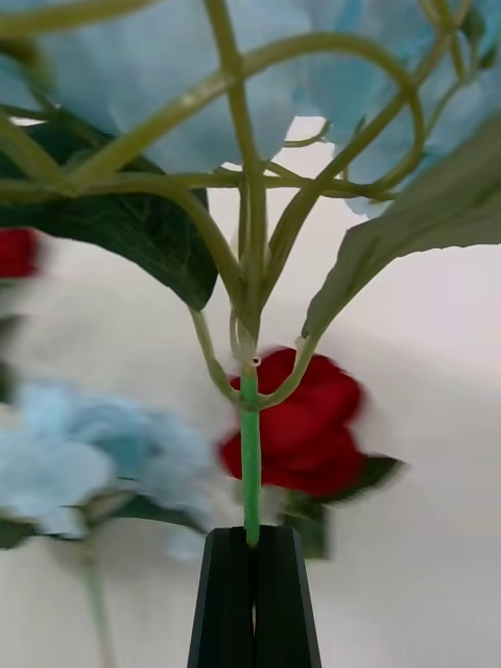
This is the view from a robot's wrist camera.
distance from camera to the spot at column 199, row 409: 29.9 centimetres
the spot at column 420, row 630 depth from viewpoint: 23.5 centimetres
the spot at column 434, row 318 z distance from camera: 25.5 centimetres
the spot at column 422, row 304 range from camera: 25.9 centimetres
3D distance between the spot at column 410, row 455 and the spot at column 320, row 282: 12.5 centimetres
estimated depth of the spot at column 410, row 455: 24.9 centimetres
